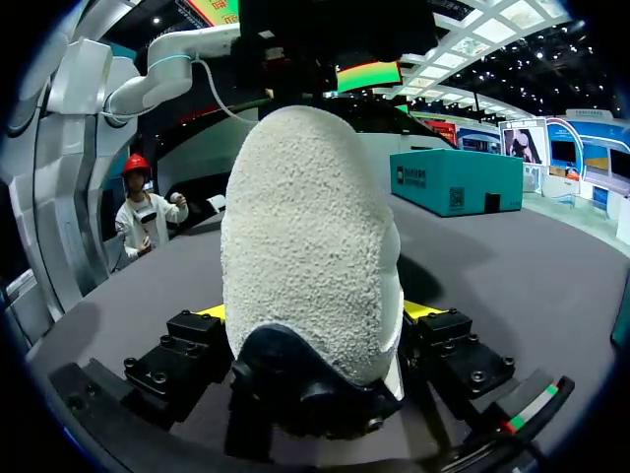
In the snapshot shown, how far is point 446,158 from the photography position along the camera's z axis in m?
0.34

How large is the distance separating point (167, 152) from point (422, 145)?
12.075 feet

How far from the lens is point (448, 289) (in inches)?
6.35

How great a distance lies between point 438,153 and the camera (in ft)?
1.17

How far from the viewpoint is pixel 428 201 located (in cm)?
43.2

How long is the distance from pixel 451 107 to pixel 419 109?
1251 millimetres

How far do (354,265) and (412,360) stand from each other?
0.06 m

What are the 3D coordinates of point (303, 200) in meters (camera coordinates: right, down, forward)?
(-0.004, -0.008, 0.061)

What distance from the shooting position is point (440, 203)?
37.9 cm

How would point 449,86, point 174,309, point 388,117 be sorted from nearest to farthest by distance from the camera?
point 174,309, point 388,117, point 449,86

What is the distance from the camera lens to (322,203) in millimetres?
60

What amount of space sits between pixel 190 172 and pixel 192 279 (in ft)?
9.57

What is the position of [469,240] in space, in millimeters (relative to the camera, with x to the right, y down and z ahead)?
(229, 21, 254)

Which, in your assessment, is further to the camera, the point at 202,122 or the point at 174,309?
the point at 202,122

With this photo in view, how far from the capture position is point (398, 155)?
1.943 ft

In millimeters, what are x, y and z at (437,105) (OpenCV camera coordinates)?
(3972, -3998, 5190)

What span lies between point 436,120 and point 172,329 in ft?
24.72

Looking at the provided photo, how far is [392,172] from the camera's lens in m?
0.67

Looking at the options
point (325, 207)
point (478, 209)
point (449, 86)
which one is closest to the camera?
point (325, 207)

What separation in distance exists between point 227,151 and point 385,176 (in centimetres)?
206.5

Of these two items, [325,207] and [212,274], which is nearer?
[325,207]

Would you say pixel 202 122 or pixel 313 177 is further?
pixel 202 122

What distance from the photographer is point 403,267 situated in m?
0.22
